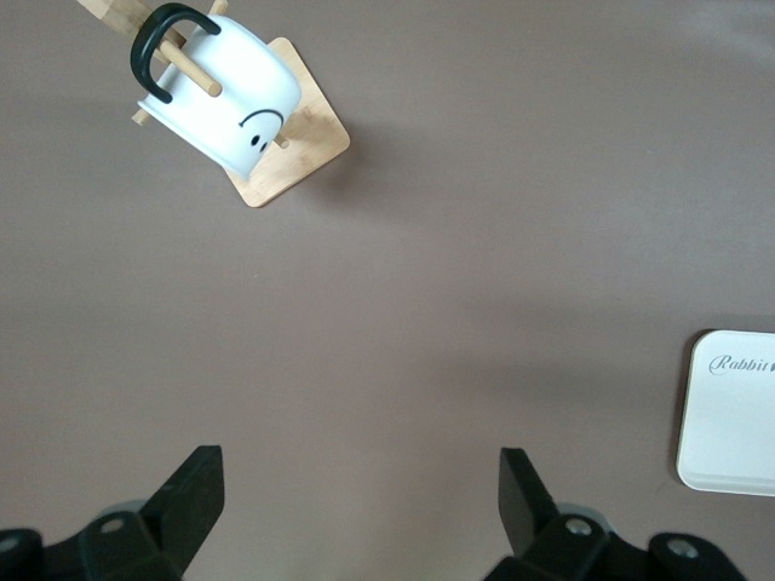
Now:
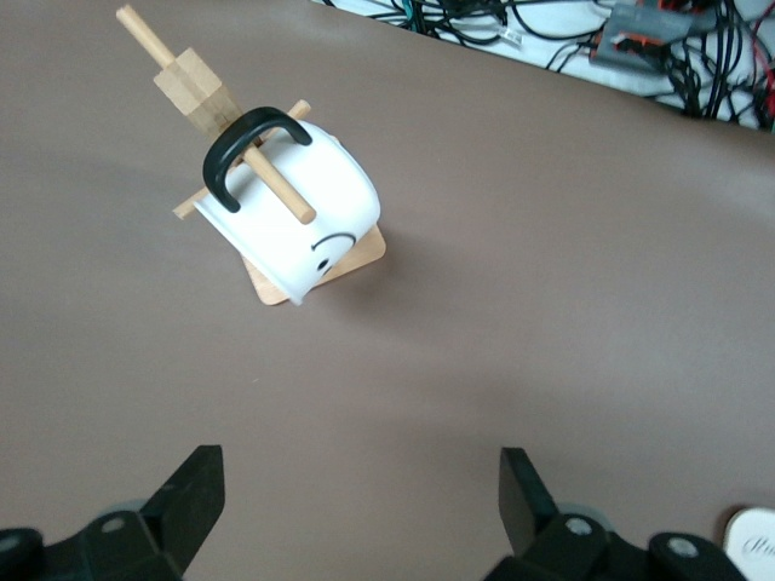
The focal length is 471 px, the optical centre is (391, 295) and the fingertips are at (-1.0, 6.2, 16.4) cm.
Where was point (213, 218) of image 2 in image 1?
[157, 114]
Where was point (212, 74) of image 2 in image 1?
out of view
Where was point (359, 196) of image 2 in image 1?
[272, 74]
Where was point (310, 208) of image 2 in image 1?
[215, 82]
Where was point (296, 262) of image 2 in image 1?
[229, 139]
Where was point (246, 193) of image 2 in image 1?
[175, 85]
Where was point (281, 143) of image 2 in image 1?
[197, 37]
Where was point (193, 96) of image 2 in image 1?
[103, 1]
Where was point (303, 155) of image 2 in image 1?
[217, 44]
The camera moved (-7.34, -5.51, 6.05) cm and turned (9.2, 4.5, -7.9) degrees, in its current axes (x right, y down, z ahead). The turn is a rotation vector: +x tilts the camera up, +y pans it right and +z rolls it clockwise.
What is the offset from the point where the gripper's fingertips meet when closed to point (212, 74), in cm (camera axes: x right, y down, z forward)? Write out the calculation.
In image 1: out of view, so can't triangulate
Depth: about 22.7 cm
Right of the camera: about -8.7 cm
Down from the camera: about -10.8 cm
Offset = (right, down, depth) - fingertips = (-8.7, -10.8, 22.7) - (-1.0, 6.2, 16.4) = (-7.7, -17.0, 6.3) cm
Between the fingers? no
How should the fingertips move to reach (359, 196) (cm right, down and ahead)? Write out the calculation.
In image 1: (272, 74)
Lens distortion: small
Corrected for the turn = (272, 74) rotated by (-9.2, -4.5, 7.9) degrees = (266, 141)
Disparity in x = 266 - 359 = -93 px
Pixels from centre = 266 - 391 = -125 px
Depth = (focal length * move right - pixels from centre * move ahead) / disparity = (471 * (-7.34) - (-125) * 6.05) / (-93) = (-3457.14 - (-756.25)) / (-93) = -2700.89 / (-93) = 29.0 cm
Right of the camera = (x - centre x) * depth / focal length = (359 - 391) * 29.0 / 471 = -2.0 cm
Down from the camera = (y - centre y) * depth / focal length = (196 - 295) * 29.0 / 471 = -6.1 cm
Offset = (right, down, depth) - fingertips = (-2.0, -6.1, 29.0) - (-1.0, 6.2, 16.4) = (-1.0, -12.3, 12.6) cm
Between the fingers? no
